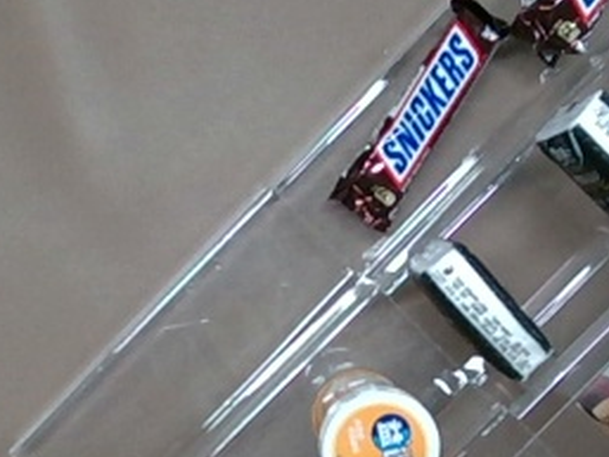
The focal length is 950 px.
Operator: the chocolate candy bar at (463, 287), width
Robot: about 1.1 inches
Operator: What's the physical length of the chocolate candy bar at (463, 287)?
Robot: about 3.0 inches
